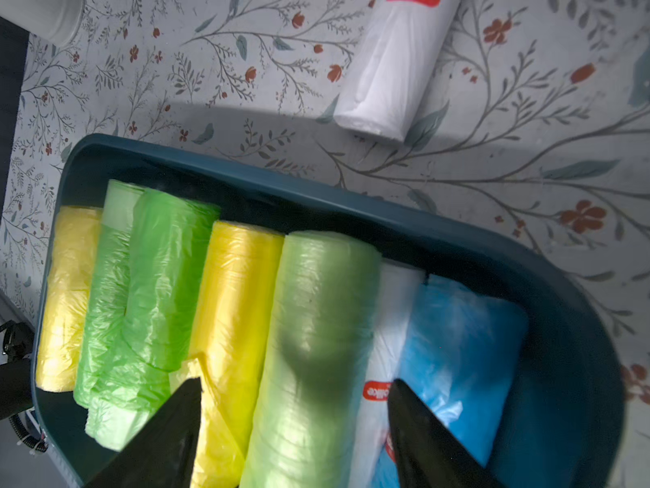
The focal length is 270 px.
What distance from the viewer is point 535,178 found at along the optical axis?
0.160m

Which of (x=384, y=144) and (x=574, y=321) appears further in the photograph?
(x=384, y=144)

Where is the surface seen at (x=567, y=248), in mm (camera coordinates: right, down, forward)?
(123, 2, 155)

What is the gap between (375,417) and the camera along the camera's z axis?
0.484ft

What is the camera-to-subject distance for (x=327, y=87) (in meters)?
0.202

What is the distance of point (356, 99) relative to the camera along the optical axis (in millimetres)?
151

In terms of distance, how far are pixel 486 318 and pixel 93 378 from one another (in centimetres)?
23.7

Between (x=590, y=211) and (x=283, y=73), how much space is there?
210 mm

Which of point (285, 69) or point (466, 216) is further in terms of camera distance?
point (285, 69)

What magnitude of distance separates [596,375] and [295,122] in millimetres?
202

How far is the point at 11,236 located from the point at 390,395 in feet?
2.072

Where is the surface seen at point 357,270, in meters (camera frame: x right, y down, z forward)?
(0.012, 0.010, 0.113)

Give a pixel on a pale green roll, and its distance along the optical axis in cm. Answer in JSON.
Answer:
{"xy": [319, 316], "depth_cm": 11.2}

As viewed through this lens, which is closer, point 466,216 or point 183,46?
point 466,216

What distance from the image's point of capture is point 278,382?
0.116 m

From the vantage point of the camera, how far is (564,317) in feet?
0.322

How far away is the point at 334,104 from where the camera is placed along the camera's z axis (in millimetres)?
200

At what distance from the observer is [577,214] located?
15.4cm
